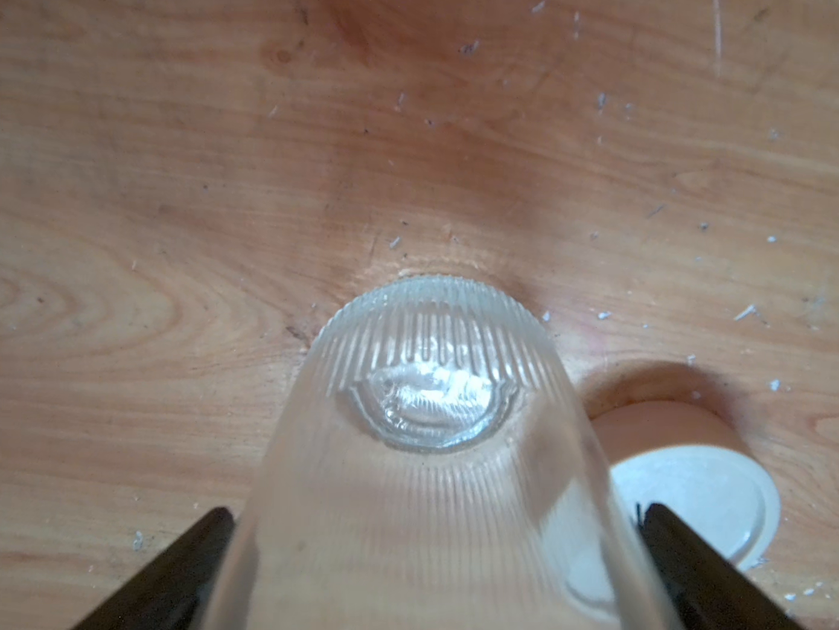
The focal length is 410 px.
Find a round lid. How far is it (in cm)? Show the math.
Position in the image: (682, 462)
Edges: (596, 428), (779, 516)
Size in the image = √((779 - 596)² + (516 - 428)²) = 203 px
Real size ≈ 6.6 cm
Distance from the camera = focal length × real size / size in the image = 410 × 6.6 / 203 = 13.3 cm
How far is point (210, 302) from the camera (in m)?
0.128
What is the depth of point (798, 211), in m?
0.116
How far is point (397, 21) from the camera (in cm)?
9.9
